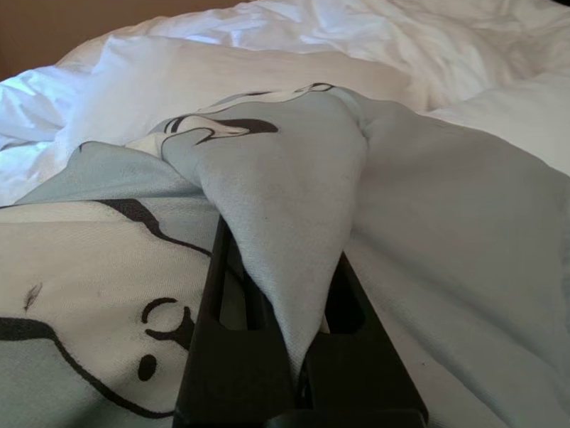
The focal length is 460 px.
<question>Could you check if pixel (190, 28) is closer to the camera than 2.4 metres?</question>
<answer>yes</answer>
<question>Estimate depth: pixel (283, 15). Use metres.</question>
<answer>~1.317 metres</answer>
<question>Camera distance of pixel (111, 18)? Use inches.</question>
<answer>~85.3 inches</answer>
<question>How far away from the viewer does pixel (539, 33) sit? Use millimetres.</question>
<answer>~1304 millimetres</answer>
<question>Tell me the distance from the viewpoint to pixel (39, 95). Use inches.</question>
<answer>~42.1 inches</answer>
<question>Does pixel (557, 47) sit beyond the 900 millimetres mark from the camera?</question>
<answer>yes</answer>
